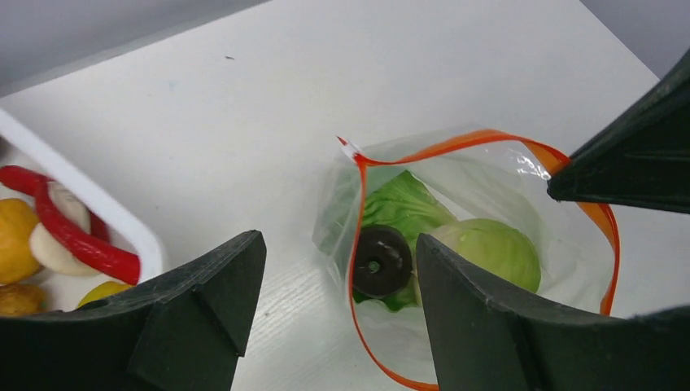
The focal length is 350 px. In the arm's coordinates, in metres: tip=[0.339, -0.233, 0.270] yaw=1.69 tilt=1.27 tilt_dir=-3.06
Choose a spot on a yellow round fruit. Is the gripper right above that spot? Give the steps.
Yellow round fruit: at (20, 265)
Going straight down, the gripper lands at: (324, 301)
Offset right in the image ≈ -0.289 m
Offset up in the image ≈ 0.024 m
Image right, in the arm's axes = (cos(yaw), sin(yaw)) = (cos(1.69), sin(1.69)) = (-0.119, 0.993)
Image up, in the arm's axes = (-sin(yaw), cos(yaw)) = (-0.993, -0.119)
Move = offset right × image right + offset up × image up = -0.289 × (-0.119, 0.993) + 0.024 × (-0.993, -0.119) = (0.011, -0.290) m
Target = tip + move = (0.339, -0.233) + (0.011, -0.290) = (0.350, -0.523) m
Distance to move = √(0.011² + (-0.290)²) = 0.290 m
Lined up (within 0.02 m)? 0.290 ≥ 0.02, so no
